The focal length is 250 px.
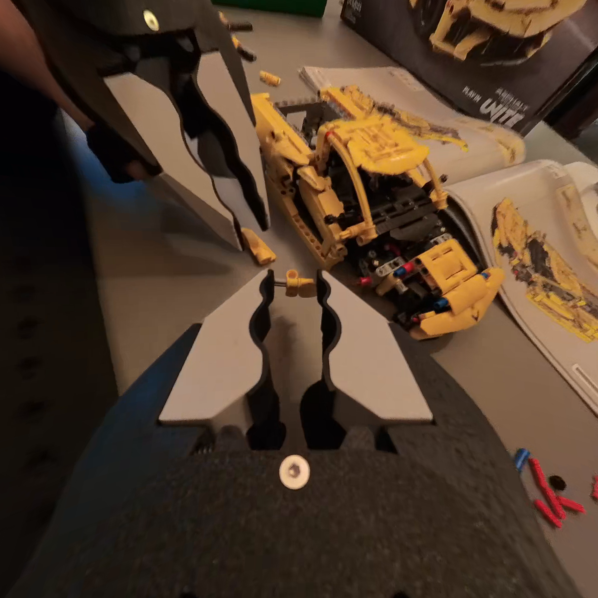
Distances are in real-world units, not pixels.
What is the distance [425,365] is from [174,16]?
19.5 centimetres

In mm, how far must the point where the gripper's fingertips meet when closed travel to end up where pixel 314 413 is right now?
86

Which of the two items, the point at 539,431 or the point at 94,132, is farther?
the point at 539,431

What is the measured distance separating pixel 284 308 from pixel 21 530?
152 mm

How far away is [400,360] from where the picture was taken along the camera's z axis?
0.259ft

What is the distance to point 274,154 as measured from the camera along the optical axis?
195 mm

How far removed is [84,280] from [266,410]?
0.496 feet

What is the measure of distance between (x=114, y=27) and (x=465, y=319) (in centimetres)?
24.4

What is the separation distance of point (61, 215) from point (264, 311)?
168 millimetres

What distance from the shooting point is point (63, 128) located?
0.214m

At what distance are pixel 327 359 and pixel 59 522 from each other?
6.7 centimetres

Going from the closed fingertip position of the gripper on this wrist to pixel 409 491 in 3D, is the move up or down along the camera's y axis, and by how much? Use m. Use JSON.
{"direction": "down", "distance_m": 0.051}

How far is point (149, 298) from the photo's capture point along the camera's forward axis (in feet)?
0.545

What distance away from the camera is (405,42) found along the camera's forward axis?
0.400 m

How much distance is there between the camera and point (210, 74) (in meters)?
0.142

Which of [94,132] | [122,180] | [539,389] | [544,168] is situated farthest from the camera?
[544,168]

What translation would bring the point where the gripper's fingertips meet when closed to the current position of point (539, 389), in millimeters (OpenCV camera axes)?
(185, 84, 39)

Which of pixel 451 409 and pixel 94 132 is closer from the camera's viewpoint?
pixel 451 409

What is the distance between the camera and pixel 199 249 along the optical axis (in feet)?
0.625

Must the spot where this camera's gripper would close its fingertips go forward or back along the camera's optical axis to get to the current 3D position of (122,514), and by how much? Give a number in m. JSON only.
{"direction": "back", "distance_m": 0.108}

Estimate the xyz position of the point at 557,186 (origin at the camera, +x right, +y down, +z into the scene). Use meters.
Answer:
(0.283, -0.123, 0.274)

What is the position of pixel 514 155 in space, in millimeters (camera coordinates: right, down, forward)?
(261, -174, 304)

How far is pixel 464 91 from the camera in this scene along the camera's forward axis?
14.60 inches

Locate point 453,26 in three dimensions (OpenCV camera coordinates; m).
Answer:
(0.216, -0.381, 0.350)

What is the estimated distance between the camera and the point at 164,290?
171mm

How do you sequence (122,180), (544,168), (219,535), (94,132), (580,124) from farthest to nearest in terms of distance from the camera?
(580,124) → (544,168) → (122,180) → (94,132) → (219,535)

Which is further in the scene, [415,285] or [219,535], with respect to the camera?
[415,285]
